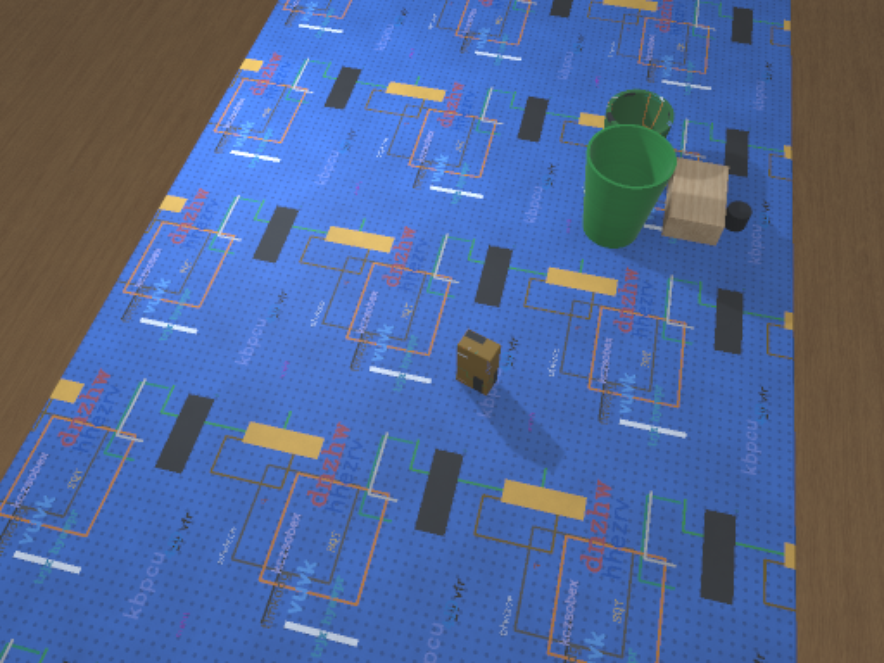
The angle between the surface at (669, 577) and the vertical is 90°.
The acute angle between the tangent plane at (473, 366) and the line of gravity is 0°.
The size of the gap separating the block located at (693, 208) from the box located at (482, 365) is 257 mm.
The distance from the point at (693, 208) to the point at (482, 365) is 306 mm.
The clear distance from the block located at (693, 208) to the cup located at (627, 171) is 20 mm.
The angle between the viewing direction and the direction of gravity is 32°.
